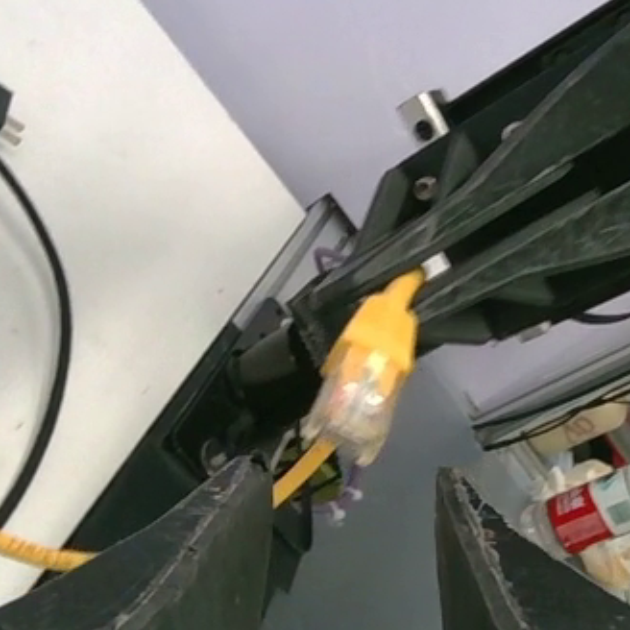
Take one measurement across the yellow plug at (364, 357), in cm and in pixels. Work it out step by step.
Real size ≈ 1.3 cm
Edge pixels: (334, 346), (408, 374)
Size in the image = √((408 - 334)² + (374 - 346)²) = 79 px
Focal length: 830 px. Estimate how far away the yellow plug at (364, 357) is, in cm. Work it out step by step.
Distance from the camera = focal length · real size / size in the image = 830 · 1.3 / 79 = 13.7 cm
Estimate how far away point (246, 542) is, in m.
0.123
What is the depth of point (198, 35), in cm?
76.6
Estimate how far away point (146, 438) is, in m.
0.501
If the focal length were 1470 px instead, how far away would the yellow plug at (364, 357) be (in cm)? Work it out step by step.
Distance from the camera = focal length · real size / size in the image = 1470 · 1.3 / 79 = 24.2 cm
